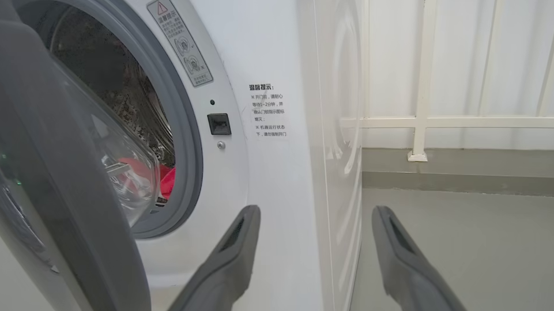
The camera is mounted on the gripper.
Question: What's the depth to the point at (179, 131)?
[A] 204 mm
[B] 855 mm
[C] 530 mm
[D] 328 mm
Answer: [D]

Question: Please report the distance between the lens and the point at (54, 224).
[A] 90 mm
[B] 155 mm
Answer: [B]

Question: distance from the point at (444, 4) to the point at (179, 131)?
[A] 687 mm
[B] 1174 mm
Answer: [B]

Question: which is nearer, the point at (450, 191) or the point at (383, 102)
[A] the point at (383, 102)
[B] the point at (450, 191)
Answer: [B]

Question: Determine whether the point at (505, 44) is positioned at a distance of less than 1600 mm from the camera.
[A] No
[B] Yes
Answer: [B]

